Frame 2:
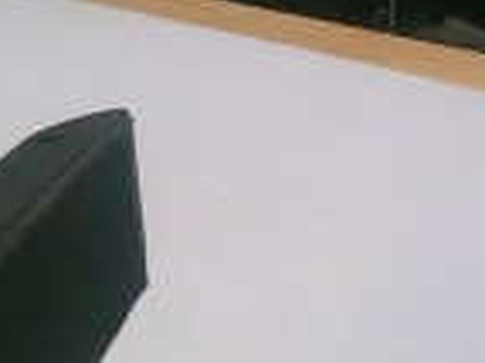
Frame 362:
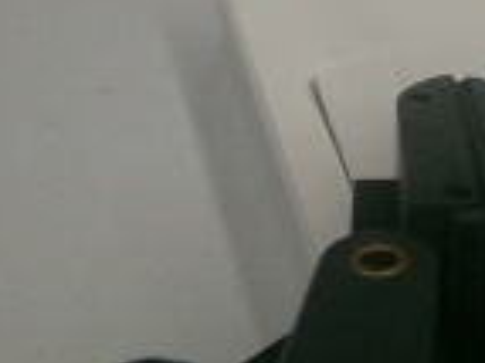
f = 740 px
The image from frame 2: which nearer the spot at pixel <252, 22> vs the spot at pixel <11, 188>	The spot at pixel <11, 188>
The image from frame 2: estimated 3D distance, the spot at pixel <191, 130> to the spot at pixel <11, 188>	0.311m
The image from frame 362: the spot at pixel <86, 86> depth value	0.158m
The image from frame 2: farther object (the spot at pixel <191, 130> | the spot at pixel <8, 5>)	The spot at pixel <8, 5>
